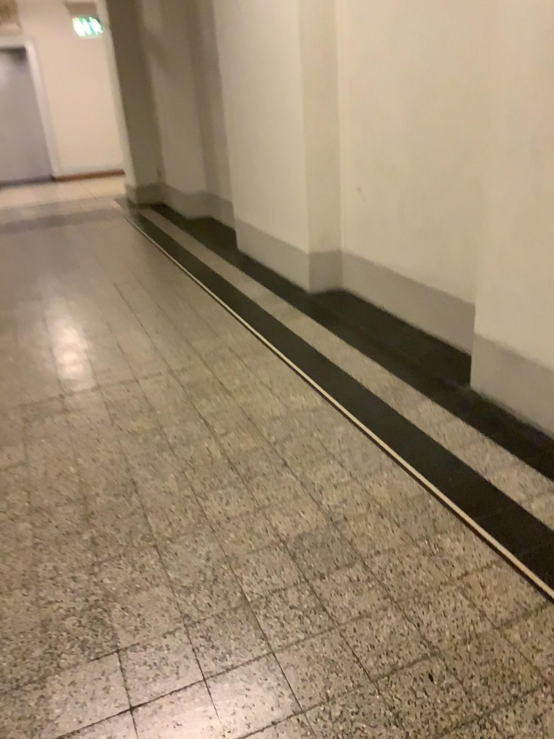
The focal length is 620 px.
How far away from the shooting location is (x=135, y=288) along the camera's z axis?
15.7 ft

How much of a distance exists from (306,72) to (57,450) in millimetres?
2902

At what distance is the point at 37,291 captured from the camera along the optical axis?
4918mm

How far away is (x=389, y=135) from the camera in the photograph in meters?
3.62

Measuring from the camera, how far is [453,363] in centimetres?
321

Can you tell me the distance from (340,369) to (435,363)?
499 millimetres

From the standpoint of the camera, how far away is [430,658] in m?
1.65

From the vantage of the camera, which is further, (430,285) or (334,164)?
(334,164)

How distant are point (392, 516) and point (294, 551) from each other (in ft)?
1.25

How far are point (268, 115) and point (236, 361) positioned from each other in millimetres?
2086

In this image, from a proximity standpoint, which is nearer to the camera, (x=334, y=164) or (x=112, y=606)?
(x=112, y=606)

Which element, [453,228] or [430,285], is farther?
[430,285]

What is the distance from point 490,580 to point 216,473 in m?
1.10

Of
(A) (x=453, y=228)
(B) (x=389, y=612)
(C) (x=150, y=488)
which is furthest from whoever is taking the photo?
(A) (x=453, y=228)

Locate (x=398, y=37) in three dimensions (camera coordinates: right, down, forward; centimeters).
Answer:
(66, -175, 332)

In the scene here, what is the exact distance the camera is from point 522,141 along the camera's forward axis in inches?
91.9

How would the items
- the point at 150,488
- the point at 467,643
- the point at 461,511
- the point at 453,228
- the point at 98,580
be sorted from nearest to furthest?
1. the point at 467,643
2. the point at 98,580
3. the point at 461,511
4. the point at 150,488
5. the point at 453,228

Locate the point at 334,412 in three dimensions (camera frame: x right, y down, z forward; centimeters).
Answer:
(27, 24, 285)

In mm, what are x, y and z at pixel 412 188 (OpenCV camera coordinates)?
(784, -995, 3523)

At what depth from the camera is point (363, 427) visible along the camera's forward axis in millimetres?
2711

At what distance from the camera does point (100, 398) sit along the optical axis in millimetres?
3158

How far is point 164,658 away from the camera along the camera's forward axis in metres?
1.70

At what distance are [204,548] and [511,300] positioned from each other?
162cm
